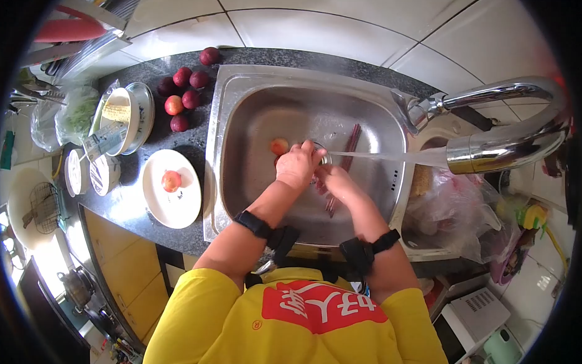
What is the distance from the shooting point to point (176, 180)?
34.6cm

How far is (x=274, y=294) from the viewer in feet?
0.731

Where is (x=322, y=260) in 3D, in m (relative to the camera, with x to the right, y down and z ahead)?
(0.075, 0.185, 0.421)

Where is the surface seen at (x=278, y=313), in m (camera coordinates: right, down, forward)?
(-0.015, 0.157, 0.189)

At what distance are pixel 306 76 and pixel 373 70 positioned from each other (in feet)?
0.479

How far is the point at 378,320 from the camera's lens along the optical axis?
0.182 meters

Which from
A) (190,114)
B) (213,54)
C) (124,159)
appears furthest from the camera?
(124,159)

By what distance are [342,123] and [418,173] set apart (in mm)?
239

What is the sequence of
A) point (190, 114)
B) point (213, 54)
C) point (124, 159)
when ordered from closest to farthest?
point (213, 54), point (190, 114), point (124, 159)

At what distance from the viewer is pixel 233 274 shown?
267 mm

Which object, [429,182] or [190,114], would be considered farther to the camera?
[429,182]

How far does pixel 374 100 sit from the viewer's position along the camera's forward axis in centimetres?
33.7

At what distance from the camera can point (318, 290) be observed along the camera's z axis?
0.261 m

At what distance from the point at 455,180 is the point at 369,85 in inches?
13.04

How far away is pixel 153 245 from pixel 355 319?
4.725ft

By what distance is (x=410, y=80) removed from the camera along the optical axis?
0.325 metres

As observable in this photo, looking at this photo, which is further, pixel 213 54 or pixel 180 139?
pixel 180 139

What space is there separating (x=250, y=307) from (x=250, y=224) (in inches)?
5.40

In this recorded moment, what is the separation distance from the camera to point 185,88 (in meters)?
0.327

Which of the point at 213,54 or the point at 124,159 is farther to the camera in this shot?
the point at 124,159

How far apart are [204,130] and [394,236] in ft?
1.399

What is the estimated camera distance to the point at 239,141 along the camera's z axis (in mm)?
441

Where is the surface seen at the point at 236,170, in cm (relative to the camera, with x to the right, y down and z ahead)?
(-13.2, -2.9, 45.0)
